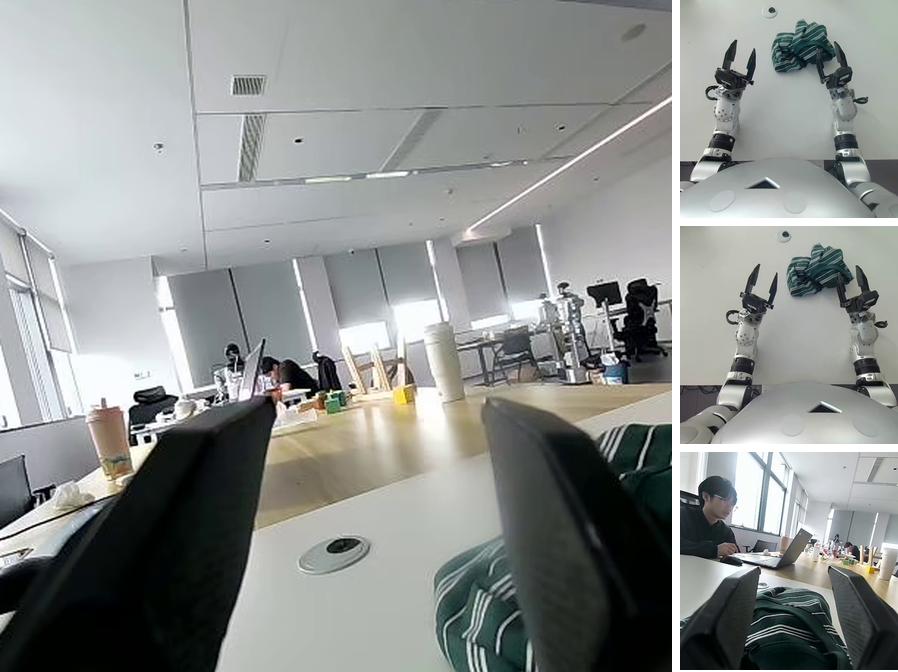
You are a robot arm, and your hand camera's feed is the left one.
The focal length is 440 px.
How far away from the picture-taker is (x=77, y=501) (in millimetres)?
818

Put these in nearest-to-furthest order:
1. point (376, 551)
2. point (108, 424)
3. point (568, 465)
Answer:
point (568, 465) → point (376, 551) → point (108, 424)

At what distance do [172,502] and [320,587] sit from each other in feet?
0.885

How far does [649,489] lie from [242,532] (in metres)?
0.205

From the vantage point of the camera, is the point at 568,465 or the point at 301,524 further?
the point at 301,524

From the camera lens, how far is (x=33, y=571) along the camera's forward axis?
44.9cm

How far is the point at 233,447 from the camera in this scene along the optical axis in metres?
0.079

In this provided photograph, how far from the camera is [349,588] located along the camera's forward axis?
0.913 feet

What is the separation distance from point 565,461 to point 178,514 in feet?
0.184

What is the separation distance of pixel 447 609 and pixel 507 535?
165 millimetres

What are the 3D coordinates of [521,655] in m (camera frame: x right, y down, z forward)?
(0.072, 0.124, 0.162)

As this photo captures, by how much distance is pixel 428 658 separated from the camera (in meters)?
0.202

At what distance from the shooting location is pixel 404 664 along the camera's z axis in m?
0.202

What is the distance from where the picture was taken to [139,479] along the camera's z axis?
0.215 feet

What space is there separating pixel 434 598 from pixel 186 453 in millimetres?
230

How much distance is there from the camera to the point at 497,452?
8.5 centimetres

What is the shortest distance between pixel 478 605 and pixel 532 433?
17.2 cm

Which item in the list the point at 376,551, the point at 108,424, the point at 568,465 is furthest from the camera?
the point at 108,424

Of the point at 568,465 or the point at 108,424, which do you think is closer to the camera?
the point at 568,465

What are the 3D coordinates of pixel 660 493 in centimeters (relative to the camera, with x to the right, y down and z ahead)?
(15.2, 7.4, 19.5)

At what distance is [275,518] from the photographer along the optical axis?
1.627 ft

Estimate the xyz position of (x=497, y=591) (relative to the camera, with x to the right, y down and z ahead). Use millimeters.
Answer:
(77, 121, 200)
